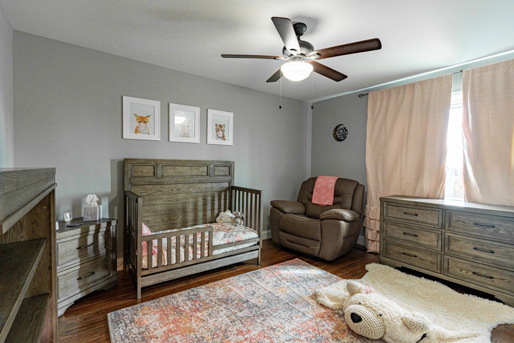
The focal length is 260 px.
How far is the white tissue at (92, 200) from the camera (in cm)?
251.2
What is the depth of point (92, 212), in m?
2.465
